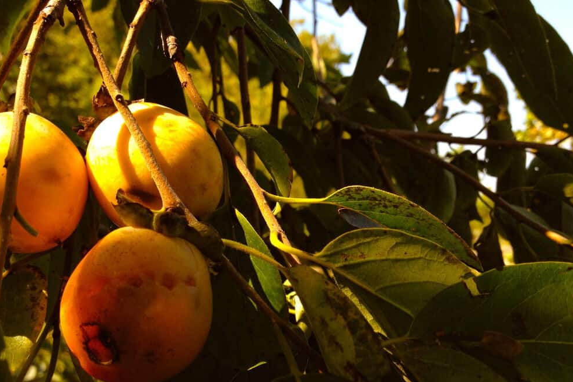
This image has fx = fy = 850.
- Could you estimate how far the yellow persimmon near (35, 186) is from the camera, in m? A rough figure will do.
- Approximately 0.33 m
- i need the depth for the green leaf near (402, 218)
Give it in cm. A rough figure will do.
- Approximately 36 cm
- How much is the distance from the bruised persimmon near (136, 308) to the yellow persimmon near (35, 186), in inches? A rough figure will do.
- Approximately 3 in
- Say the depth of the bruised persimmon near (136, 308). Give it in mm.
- Approximately 300 mm
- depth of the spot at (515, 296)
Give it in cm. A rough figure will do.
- Approximately 32 cm
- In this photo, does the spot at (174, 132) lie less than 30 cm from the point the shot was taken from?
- No
